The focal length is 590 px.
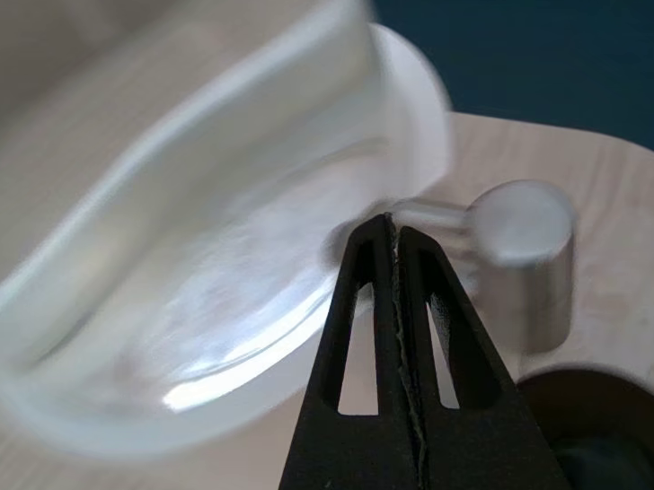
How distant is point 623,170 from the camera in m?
0.440

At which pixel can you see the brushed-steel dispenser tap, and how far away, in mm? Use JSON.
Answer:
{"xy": [524, 265], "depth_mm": 131}

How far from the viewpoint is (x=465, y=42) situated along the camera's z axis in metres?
1.021

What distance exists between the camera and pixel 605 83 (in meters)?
0.871

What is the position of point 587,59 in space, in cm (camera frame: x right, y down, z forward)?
(40.5, -28.8, 90.8)

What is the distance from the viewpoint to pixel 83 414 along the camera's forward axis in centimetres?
18.5

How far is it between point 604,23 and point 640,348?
2.452 ft

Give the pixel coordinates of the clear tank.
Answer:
(163, 244)

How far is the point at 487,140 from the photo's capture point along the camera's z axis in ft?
1.648

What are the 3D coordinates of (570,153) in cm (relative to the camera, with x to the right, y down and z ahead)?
(19.4, -7.3, 46.5)

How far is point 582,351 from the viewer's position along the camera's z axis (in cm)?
38.2

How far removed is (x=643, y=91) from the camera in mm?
841

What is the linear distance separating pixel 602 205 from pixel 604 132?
454 millimetres

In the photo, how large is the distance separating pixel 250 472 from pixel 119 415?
10.25 inches

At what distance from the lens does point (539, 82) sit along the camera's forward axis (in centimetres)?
91.5
